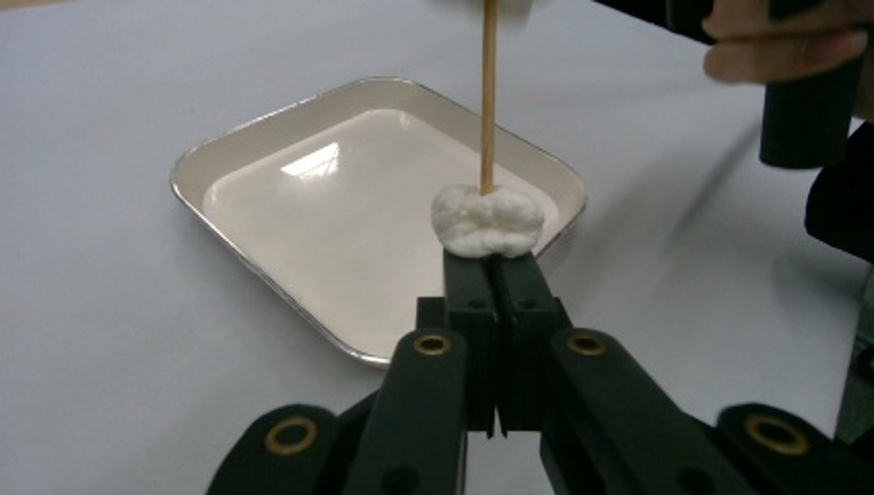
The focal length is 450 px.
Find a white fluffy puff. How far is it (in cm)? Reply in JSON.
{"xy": [489, 223], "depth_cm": 9.7}
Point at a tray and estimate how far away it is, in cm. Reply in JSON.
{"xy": [310, 188], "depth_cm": 21.8}
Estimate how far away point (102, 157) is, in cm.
21.7
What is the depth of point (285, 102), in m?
0.271
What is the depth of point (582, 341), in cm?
7.2
